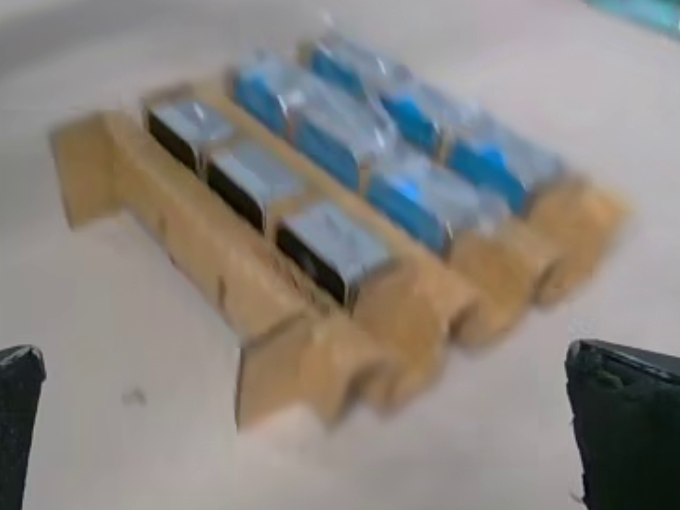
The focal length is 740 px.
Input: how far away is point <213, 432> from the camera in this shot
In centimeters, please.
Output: around 25.1cm
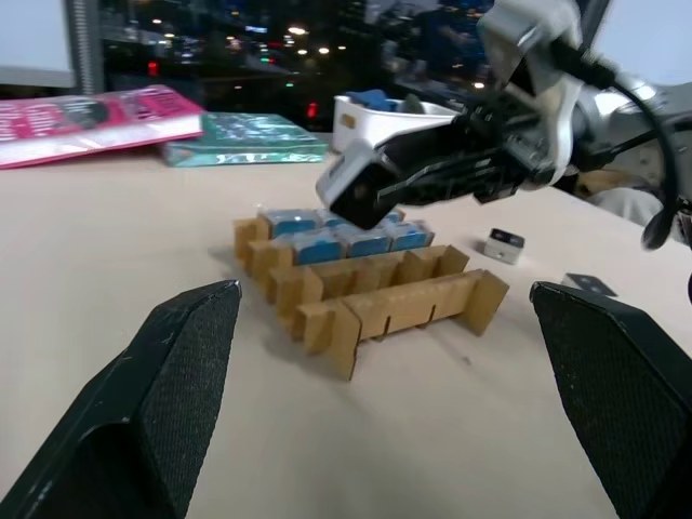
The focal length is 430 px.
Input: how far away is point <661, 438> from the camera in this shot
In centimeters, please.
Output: around 6.2cm
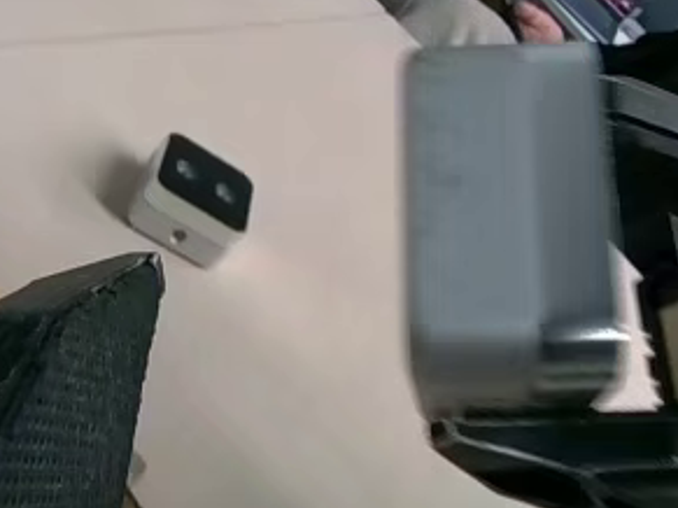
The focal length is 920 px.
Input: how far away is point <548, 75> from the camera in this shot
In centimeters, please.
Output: around 11.0cm
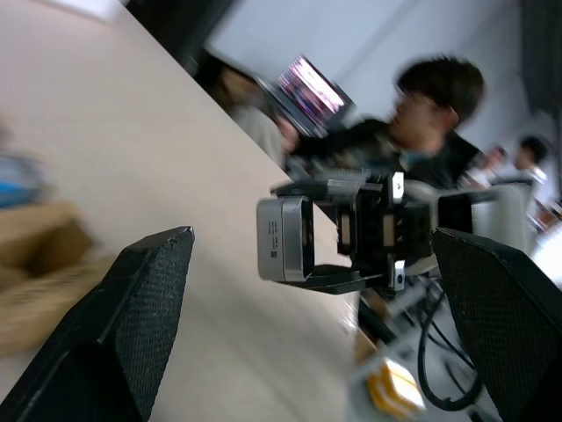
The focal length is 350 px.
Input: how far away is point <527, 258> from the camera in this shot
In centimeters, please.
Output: around 7.2cm
